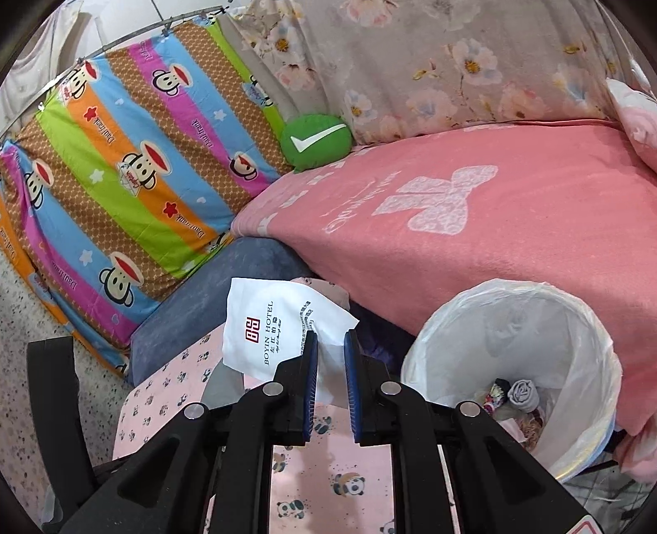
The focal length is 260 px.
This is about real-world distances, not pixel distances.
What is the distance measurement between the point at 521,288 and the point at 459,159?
44.8cm

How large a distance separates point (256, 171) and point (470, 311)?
3.621 ft

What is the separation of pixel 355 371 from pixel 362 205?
541 mm

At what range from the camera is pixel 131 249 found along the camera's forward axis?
813 mm

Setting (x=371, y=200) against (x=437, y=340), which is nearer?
(x=437, y=340)

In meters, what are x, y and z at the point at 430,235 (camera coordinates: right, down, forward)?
(0.162, -0.052, 0.387)

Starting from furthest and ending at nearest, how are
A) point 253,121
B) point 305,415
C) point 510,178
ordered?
point 253,121, point 510,178, point 305,415

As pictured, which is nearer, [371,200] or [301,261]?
[371,200]

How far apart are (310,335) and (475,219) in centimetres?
36.4

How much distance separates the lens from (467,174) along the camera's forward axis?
484mm

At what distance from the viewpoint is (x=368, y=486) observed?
0.18 metres

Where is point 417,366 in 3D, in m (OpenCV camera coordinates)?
(0.096, 0.106, 0.249)

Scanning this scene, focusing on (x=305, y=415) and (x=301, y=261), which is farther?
(x=301, y=261)

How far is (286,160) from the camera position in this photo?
1252mm

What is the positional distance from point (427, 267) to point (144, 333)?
973 mm

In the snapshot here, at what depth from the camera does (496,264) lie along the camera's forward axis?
289mm

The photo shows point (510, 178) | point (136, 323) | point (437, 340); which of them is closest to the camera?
point (437, 340)

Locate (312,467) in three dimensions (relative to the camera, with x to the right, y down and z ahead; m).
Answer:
(-0.018, 0.222, 0.223)

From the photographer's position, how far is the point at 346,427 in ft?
0.82

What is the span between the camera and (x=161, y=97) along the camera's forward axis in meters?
0.74

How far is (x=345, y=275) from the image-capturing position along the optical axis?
2.033ft

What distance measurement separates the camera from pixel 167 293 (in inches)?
37.72

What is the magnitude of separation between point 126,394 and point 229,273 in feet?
2.22
